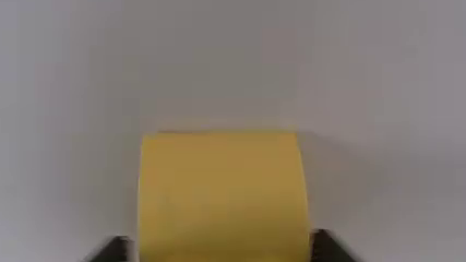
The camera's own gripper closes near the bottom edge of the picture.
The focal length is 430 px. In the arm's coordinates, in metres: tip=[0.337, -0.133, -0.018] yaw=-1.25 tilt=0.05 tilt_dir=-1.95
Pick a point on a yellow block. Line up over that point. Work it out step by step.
Yellow block: at (223, 190)
Where the gripper would land: (221, 257)
Error right in the image ≈ 0.001 m
Error up in the image ≈ 0.024 m
Image right, in the arm's axes = (cos(yaw), sin(yaw)) = (cos(-1.25), sin(-1.25)) = (0.315, -0.949)
Image up, in the arm's axes = (-sin(yaw), cos(yaw)) = (0.949, 0.315)
Move = error right × image right + error up × image up = 0.001 × (0.315, -0.949) + 0.024 × (0.949, 0.315) = (0.023, 0.007) m
Goal = tip + move = (0.337, -0.133) + (0.023, 0.007) = (0.360, -0.126) m
Distance to move = √(0.023² + 0.007²) = 0.024 m
Lined up before the move (within 0.02 m)? 0.024 ≥ 0.02, so no
